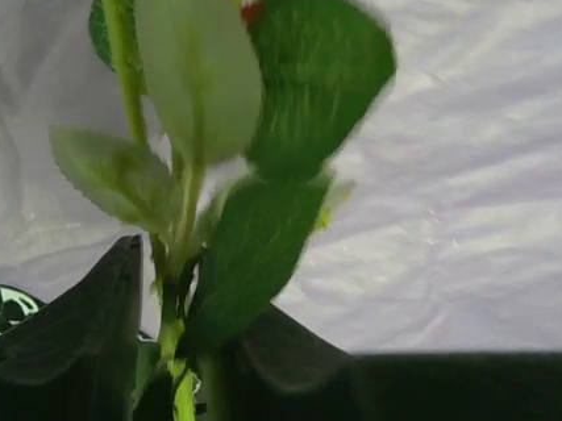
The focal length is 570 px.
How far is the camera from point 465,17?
164 mm

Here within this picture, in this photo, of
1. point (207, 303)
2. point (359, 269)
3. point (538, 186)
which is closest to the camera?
point (207, 303)

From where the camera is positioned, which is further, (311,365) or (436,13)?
(436,13)

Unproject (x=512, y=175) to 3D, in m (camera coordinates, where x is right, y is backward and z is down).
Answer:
(0.080, -0.219, -0.013)

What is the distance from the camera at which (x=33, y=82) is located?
154 mm

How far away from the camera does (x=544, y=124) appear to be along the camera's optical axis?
20.1 cm

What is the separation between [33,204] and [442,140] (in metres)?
0.141

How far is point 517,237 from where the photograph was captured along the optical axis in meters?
0.248

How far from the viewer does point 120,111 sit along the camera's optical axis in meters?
0.168

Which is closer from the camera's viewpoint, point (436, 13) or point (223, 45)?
point (223, 45)

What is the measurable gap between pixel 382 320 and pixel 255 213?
0.201m

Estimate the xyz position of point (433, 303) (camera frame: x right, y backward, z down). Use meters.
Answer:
(0.067, -0.276, 0.042)

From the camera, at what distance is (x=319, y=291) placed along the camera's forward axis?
26.0cm

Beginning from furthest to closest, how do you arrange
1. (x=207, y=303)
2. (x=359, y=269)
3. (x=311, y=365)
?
(x=359, y=269), (x=207, y=303), (x=311, y=365)

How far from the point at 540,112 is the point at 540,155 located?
0.070 feet

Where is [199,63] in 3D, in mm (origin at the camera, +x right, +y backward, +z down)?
(-13, -92, -24)

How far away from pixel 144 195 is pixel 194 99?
0.025 metres

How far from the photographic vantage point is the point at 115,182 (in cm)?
11.0

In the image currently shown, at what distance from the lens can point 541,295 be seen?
0.922ft

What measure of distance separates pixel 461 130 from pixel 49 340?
15.6 centimetres

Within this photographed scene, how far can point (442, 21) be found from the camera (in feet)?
0.536

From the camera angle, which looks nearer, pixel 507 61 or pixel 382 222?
pixel 507 61
